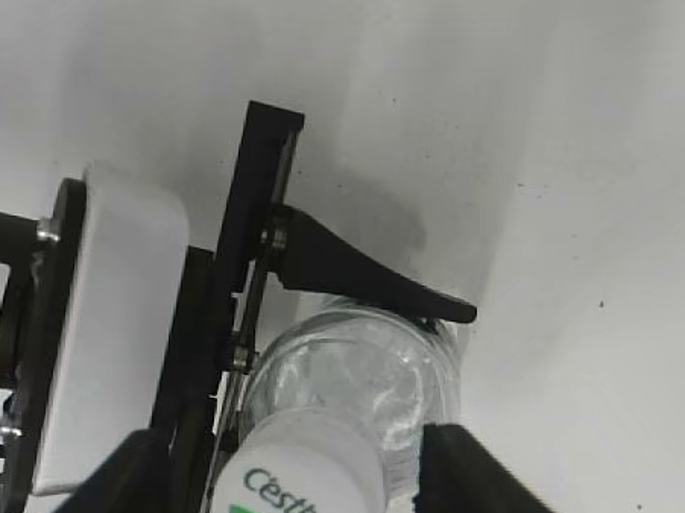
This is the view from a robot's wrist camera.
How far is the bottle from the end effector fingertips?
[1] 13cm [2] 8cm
[2] 8cm
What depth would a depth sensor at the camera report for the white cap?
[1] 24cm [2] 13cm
[2] 13cm
